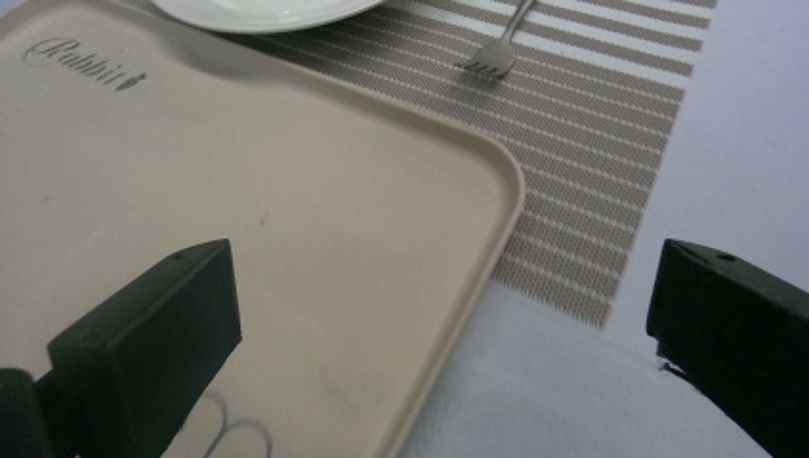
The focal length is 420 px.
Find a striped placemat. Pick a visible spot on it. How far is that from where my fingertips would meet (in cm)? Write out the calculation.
Where the fingertips would meet: at (436, 252), depth ≈ 11.2 cm
Striped placemat: at (580, 109), depth ≈ 22.8 cm
Forward = object depth - fingertip depth = 22.8 - 11.2 = 11.6 cm
Right of the fingertips ≈ 8.9 cm
Down from the fingertips ≈ -7.2 cm
Distance = sqrt(forward^2 + right^2 + down^2) = sqrt(11.6^2 + 8.9^2 + (-7.2)^2) = 16.3 cm
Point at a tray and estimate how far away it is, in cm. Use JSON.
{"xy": [180, 144], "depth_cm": 23.2}
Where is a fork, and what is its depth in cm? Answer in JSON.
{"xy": [489, 62], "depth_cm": 24.9}
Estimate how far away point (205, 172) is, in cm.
22.0
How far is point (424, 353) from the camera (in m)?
0.167
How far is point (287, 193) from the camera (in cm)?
21.0
